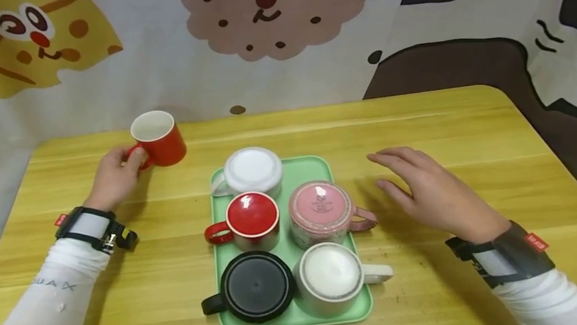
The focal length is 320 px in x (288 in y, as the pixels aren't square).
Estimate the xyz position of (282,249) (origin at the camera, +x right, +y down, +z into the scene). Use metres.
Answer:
(-0.010, 0.153, 0.514)

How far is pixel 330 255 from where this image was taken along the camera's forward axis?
398 mm

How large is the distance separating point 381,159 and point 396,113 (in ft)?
0.84

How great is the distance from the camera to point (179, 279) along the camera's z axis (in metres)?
0.49

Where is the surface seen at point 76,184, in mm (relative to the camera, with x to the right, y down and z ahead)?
(-420, 49, 591)

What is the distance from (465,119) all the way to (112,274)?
2.369 ft

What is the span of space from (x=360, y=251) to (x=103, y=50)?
53.3 centimetres

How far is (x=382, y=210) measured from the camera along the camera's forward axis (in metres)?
0.57

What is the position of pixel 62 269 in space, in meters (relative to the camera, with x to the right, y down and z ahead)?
(-0.280, 0.147, 0.369)

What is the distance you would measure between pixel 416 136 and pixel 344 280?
395 millimetres

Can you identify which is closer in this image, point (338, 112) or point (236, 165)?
point (236, 165)

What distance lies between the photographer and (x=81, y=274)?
0.39m

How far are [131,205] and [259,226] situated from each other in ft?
0.90

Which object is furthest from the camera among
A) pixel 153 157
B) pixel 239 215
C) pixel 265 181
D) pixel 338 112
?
pixel 338 112

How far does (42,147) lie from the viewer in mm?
612

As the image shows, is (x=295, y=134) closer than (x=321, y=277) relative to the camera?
No

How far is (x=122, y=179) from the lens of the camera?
18.27 inches

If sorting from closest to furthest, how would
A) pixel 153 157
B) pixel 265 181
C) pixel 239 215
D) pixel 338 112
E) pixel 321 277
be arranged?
pixel 321 277 → pixel 239 215 → pixel 265 181 → pixel 153 157 → pixel 338 112

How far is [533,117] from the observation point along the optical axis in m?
0.68

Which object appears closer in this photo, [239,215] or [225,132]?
[239,215]

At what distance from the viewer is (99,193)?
0.44 meters

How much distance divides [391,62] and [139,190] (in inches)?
21.36

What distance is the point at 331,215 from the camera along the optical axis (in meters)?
0.43
